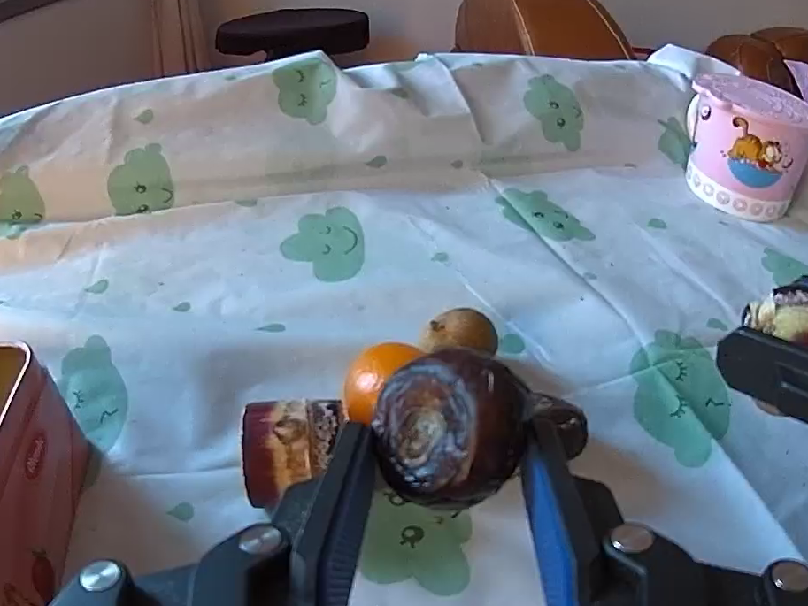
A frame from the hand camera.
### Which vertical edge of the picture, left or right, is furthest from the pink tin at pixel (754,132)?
Left.

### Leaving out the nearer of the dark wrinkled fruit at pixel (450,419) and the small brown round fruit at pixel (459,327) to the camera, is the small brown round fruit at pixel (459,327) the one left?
Yes.

